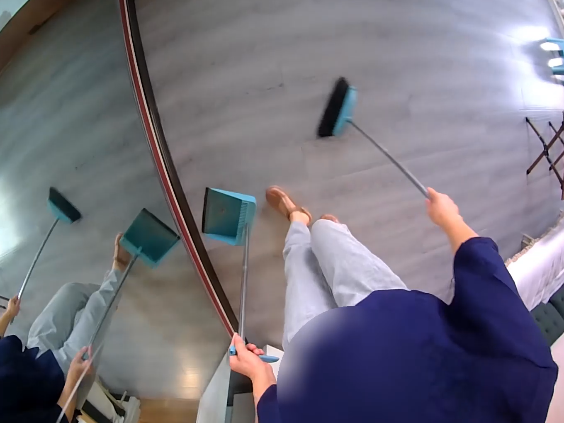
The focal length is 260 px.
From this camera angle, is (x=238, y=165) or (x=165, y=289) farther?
(x=165, y=289)

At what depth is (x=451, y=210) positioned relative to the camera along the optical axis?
0.516 meters

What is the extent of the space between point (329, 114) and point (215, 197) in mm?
631

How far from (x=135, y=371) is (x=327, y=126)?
2.220 meters

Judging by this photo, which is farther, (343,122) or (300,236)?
(343,122)

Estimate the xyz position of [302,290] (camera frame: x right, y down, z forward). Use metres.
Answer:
(0.059, 0.222, 0.692)

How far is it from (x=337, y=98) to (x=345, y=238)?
0.702m

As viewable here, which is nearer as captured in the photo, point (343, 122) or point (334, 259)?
point (334, 259)

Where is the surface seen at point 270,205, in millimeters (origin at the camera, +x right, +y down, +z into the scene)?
(-51, -29, 1187)

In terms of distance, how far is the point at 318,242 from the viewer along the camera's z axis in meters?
0.716

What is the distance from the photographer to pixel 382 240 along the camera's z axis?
1305 mm

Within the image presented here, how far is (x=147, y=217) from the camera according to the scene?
1.080 meters

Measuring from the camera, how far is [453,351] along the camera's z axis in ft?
0.612

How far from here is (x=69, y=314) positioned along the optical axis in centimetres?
75.0

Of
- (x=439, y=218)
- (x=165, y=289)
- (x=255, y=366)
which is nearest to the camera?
(x=255, y=366)

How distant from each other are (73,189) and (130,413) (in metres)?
1.961

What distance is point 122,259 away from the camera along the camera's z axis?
3.720ft

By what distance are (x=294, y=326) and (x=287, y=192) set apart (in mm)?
712

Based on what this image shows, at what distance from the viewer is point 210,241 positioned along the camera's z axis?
3.963 ft

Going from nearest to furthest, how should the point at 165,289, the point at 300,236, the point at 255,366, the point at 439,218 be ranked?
the point at 255,366, the point at 439,218, the point at 300,236, the point at 165,289

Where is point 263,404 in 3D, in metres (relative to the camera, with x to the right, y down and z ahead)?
(-0.021, 0.253, 0.264)

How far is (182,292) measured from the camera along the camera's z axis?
1406 mm

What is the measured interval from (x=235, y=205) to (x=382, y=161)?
0.733 metres
